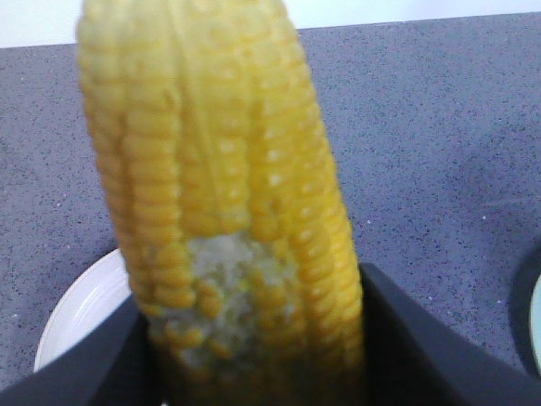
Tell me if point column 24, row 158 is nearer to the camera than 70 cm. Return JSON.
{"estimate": true}
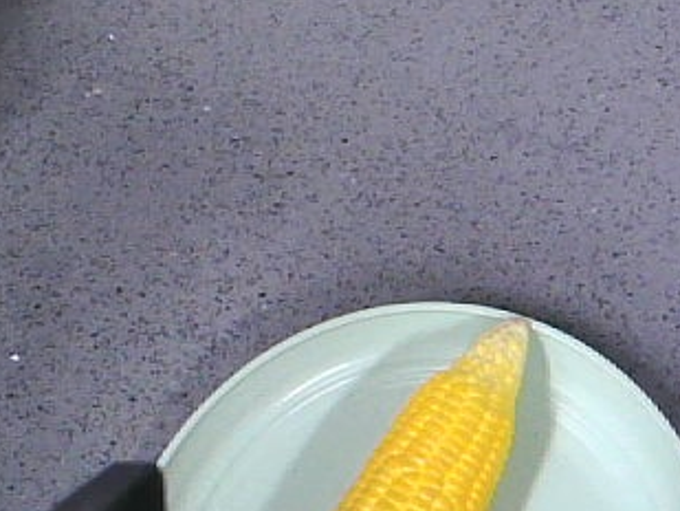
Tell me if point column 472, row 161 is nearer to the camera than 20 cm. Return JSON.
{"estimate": false}
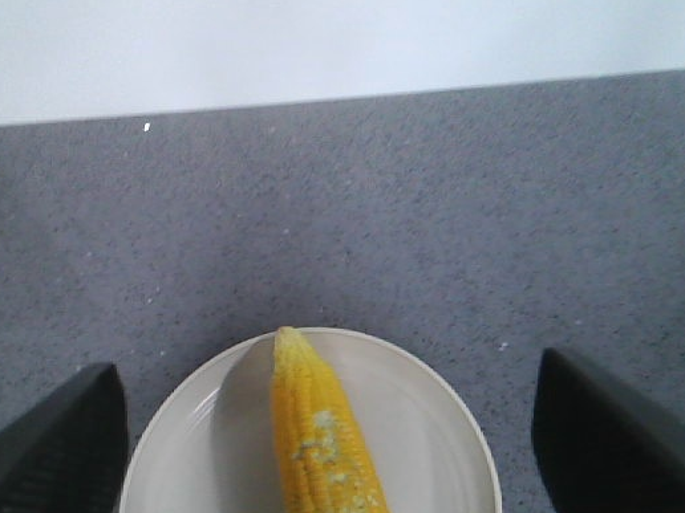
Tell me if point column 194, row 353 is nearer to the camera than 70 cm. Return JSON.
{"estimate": true}
